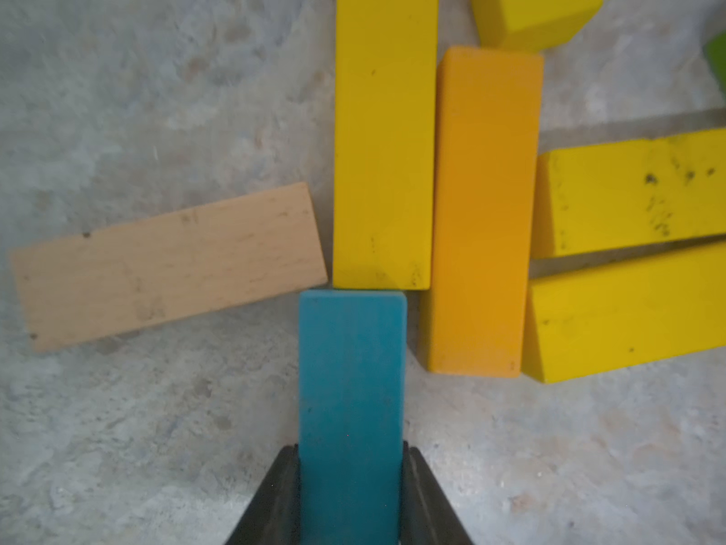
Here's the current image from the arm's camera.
Please report the distance between the lens and the surface at [498, 227]. No need to be exact. Don't use digits.
Nine centimetres.
Please report the distance between the lens and the surface at [328, 19]. No need to be exact. Don't use digits.
Ten centimetres.
Please report the distance between the lens and the surface at [301, 233]. No need to be exact. Don't use digits.
Nine centimetres.
Please report the distance between the lens and the surface at [275, 242]. No need to be exact. Don't use digits.
Nine centimetres.
